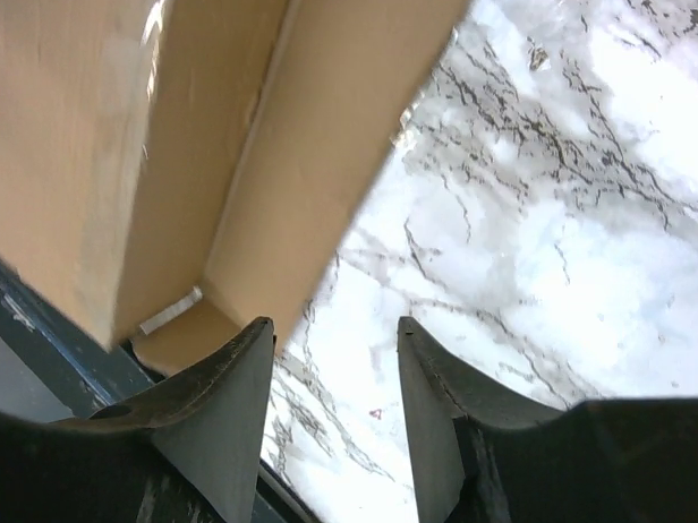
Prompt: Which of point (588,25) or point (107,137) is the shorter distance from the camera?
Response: Point (588,25).

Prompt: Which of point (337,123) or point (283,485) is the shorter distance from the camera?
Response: Point (337,123).

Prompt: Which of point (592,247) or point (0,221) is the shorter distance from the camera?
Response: Point (592,247).

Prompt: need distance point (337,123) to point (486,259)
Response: 3.3 inches.

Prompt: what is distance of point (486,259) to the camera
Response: 7.2 inches.

